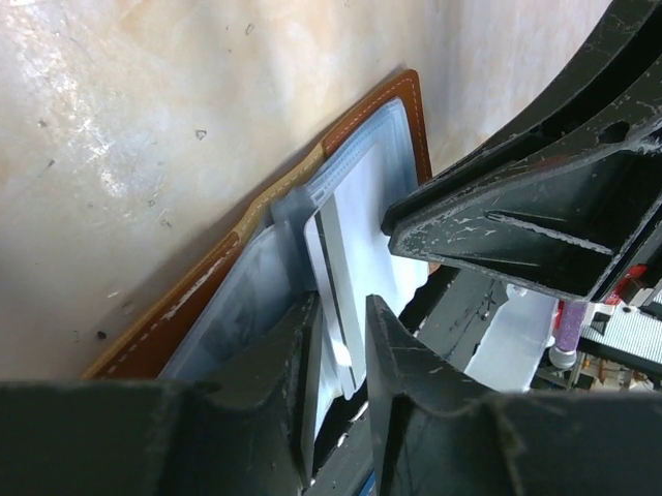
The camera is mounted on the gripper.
For this image, determine the depth of the spot at pixel <310, 371>. Use a full sentence.
The distance between the camera and the spot at pixel <310, 371> comes out to 12.4 centimeters.
For this image, determine the depth of the spot at pixel <387, 132>. Use a full sentence.
The distance between the camera and the spot at pixel <387, 132> comes out to 16.1 centimeters.
For this image, determine the depth of the spot at pixel <12, 119>. Use a full sentence.
The distance between the camera and the spot at pixel <12, 119> comes out to 7.5 centimeters.
For this image, determine the depth of the spot at pixel <595, 278>. Use a full sentence.
The distance between the camera and the spot at pixel <595, 278> comes out to 16.4 centimeters.
For this image, determine the depth of the spot at pixel <584, 224>. Use a full sentence.
The distance between the camera and the spot at pixel <584, 224> comes out to 16.5 centimeters.
For this image, determine the depth of the spot at pixel <230, 135>. Use a full sentence.
The distance between the camera and the spot at pixel <230, 135> comes out to 11.3 centimeters.
how far the spot at pixel <584, 224> from the spot at pixel <12, 119>
Use a full sentence.
The 3D distance between the spot at pixel <584, 224> and the spot at pixel <12, 119> comes to 17.4 centimeters.
